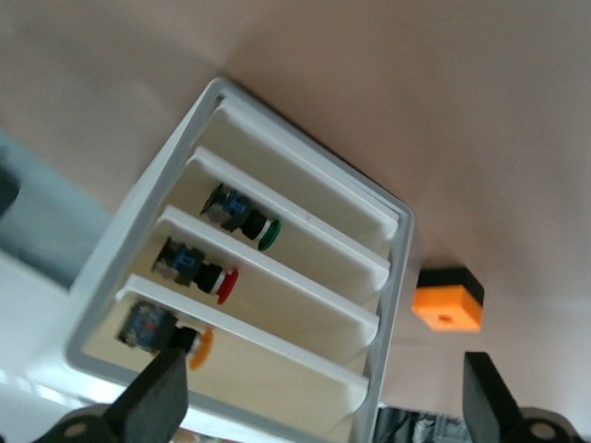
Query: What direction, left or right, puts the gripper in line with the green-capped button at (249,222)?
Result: Should be left.
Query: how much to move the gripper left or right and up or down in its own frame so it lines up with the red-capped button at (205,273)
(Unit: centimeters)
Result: To center the red-capped button at (205,273) on the tool axis, the gripper moves 13.6cm to the left and 3.6cm down.
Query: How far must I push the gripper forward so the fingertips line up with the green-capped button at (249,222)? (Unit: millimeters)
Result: 326mm.
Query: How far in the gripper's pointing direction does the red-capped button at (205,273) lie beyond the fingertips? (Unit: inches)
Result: 11.5in along the approach axis.
